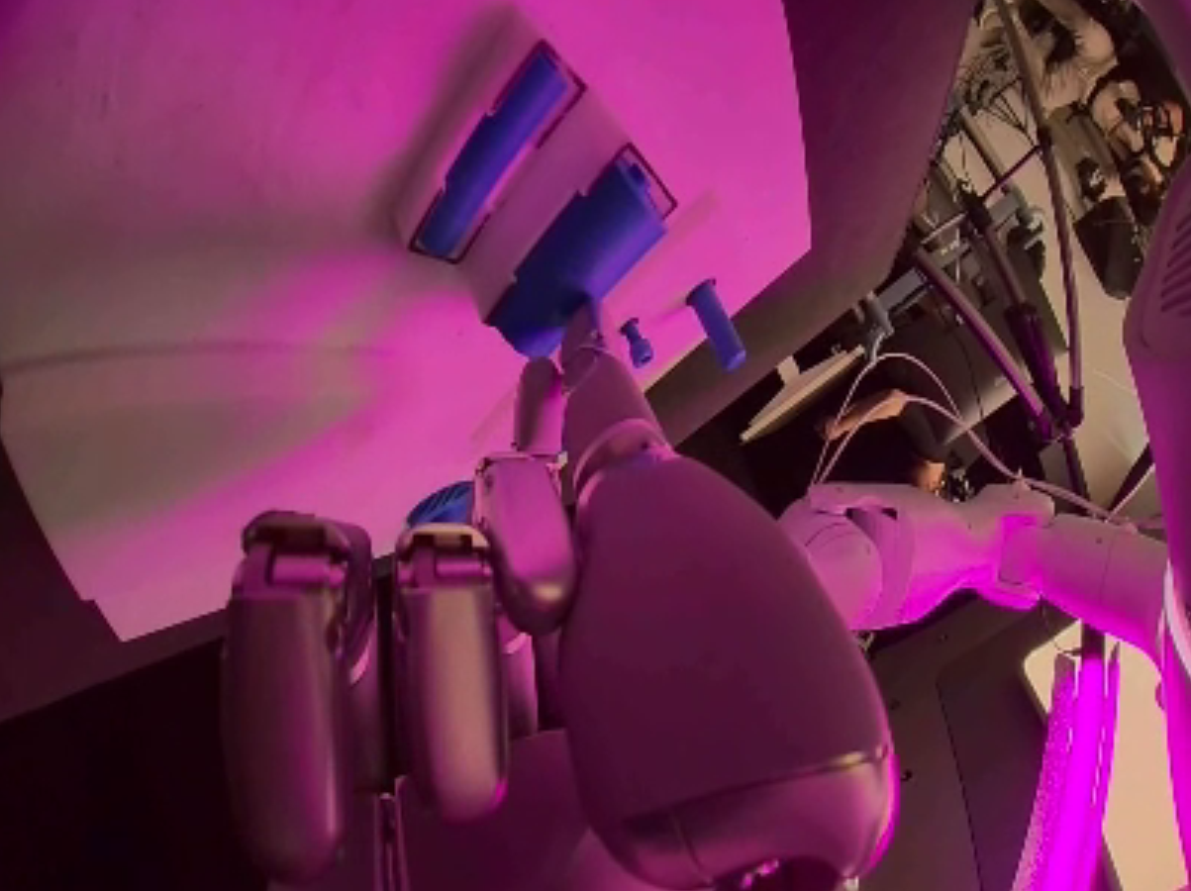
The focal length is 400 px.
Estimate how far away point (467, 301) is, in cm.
13.9
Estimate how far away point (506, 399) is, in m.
0.220
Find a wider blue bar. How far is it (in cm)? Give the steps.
Position in the image: (586, 259)
Edges: (549, 227), (612, 286)
Size in the image = sqrt((612 - 549)**2 + (286 - 227)**2) = 86 px
True size ~ 2.4 cm
Depth = focal length * true size / size in the image = 400 * 2.4 / 86 = 11.2 cm
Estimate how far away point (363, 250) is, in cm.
9.5
